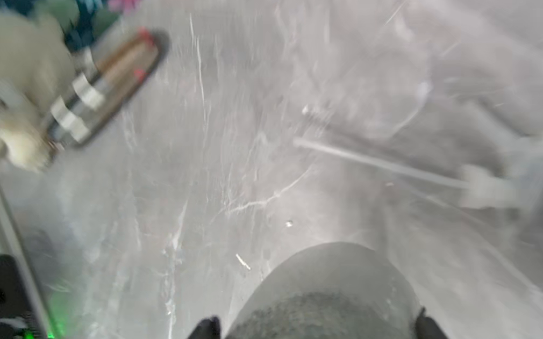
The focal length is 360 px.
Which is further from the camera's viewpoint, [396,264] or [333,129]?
[333,129]

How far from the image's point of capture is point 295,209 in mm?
330

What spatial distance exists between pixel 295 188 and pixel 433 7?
218mm

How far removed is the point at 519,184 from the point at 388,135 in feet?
0.352

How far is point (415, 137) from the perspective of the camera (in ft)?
1.012

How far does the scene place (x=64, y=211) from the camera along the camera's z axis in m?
0.425

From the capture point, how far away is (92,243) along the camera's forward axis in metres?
0.399

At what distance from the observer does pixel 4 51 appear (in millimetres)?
403

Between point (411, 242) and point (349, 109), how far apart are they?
0.125 m

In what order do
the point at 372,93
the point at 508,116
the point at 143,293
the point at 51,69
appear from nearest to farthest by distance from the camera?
the point at 508,116
the point at 372,93
the point at 143,293
the point at 51,69

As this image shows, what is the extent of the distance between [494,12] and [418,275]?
0.784 feet

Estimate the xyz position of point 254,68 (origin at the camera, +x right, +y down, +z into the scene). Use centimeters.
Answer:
(-1.7, -10.6, 39.4)

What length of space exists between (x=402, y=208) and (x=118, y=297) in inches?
10.85

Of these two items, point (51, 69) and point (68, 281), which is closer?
point (68, 281)

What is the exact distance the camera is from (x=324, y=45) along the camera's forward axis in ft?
1.216

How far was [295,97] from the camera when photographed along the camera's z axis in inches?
14.37

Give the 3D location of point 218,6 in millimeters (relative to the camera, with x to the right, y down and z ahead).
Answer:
(-64, -190, 441)

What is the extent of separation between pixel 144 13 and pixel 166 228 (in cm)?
27.9

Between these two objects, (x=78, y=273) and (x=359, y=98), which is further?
(x=78, y=273)

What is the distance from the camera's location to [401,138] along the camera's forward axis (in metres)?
0.313

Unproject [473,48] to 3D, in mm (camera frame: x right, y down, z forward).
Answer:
(189, -105, 312)

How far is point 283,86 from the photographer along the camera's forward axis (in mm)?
374

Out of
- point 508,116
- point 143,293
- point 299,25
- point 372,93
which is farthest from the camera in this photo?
point 299,25
